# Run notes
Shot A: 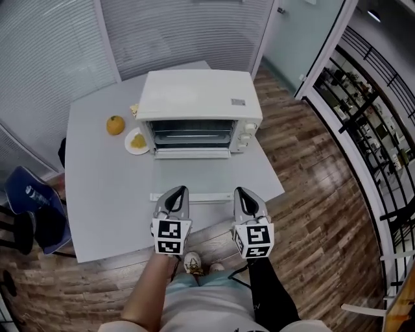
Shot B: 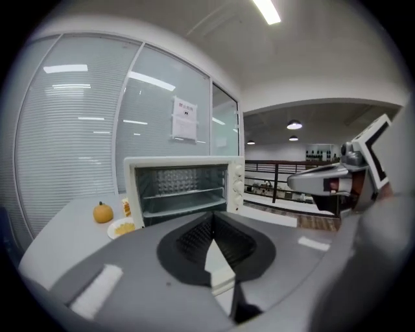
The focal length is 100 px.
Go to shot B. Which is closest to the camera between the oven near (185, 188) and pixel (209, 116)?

oven near (185, 188)

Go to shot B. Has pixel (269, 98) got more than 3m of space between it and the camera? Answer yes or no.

no

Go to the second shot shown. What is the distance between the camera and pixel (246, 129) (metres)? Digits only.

4.94

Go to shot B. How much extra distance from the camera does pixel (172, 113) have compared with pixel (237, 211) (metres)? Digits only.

0.53

